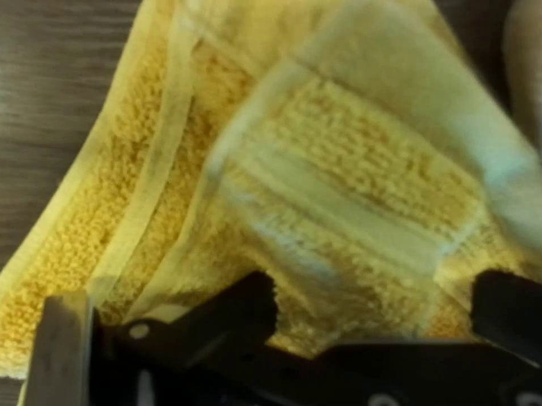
please estimate depth for the point at <534, 383> about 7.3 centimetres
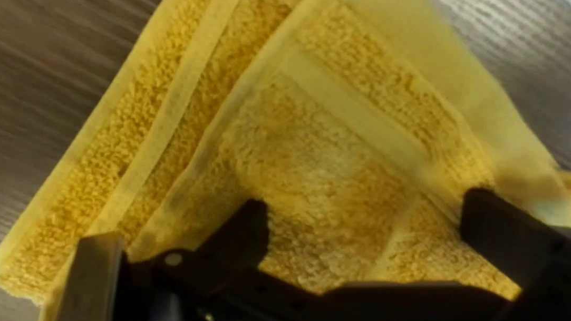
please estimate depth for the point at <34, 215> about 14.3 centimetres
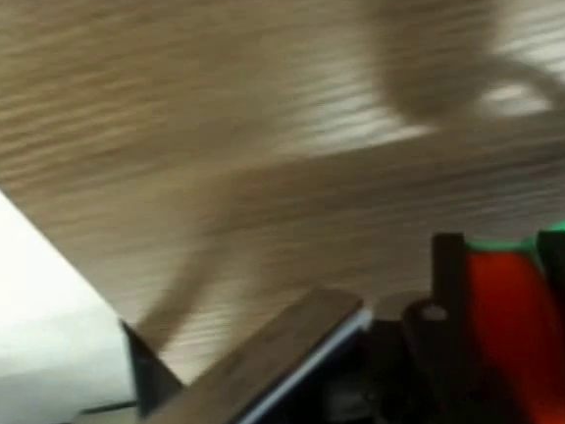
please estimate depth for the point at <104, 226> about 22.9 centimetres
